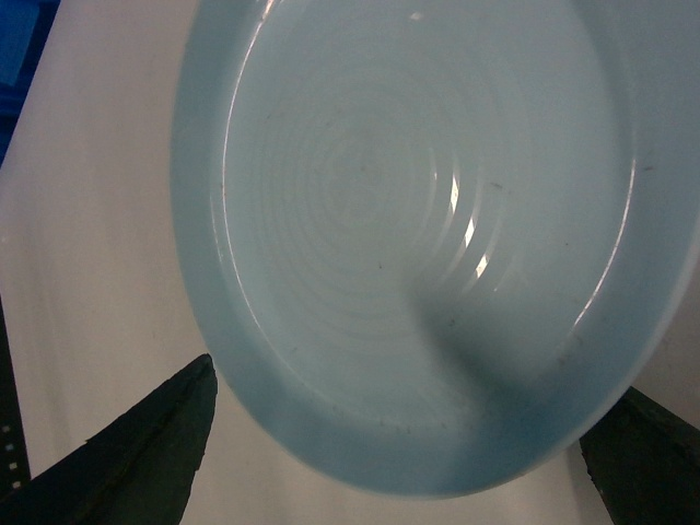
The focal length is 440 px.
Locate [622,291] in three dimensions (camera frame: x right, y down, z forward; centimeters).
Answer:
(5.2, 0.4, 8.6)

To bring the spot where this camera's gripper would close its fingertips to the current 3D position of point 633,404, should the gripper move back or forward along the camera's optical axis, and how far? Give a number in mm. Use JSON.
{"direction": "back", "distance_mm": 21}

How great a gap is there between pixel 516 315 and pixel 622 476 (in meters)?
0.038

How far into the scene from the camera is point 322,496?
16.2 centimetres

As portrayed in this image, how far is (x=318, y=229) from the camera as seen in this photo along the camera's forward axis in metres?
0.150

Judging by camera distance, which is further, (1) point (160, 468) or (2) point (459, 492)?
(2) point (459, 492)

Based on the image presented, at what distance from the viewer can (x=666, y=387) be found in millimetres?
91

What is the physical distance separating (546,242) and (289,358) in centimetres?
10.2

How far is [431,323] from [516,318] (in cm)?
2.5

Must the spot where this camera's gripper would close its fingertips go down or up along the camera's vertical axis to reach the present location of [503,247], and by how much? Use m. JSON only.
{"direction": "up", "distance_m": 0.029}

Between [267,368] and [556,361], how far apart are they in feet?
0.350

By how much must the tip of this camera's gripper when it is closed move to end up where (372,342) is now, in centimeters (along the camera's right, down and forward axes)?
(-0.4, -0.1, 3.7)

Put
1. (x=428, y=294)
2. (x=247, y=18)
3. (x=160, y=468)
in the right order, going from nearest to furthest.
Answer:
(x=160, y=468) → (x=428, y=294) → (x=247, y=18)

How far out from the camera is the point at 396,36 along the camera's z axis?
12.2 centimetres

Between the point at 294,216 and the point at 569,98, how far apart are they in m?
0.095

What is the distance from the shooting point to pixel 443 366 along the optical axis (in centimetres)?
12.1

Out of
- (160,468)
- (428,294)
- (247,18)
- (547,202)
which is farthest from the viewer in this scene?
(247,18)

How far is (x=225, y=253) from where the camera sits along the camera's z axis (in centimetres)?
18.3

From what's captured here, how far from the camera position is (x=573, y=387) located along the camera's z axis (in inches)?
3.59

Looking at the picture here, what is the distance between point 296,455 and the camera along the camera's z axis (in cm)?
14.4

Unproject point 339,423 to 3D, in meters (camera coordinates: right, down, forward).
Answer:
(-0.006, 0.050, 0.144)

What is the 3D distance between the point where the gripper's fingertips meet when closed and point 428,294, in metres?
0.029

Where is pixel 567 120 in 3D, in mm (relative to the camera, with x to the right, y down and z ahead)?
(46, -33, 95)

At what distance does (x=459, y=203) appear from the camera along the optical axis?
0.114m

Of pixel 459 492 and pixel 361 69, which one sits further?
pixel 361 69

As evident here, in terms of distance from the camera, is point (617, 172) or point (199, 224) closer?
point (617, 172)
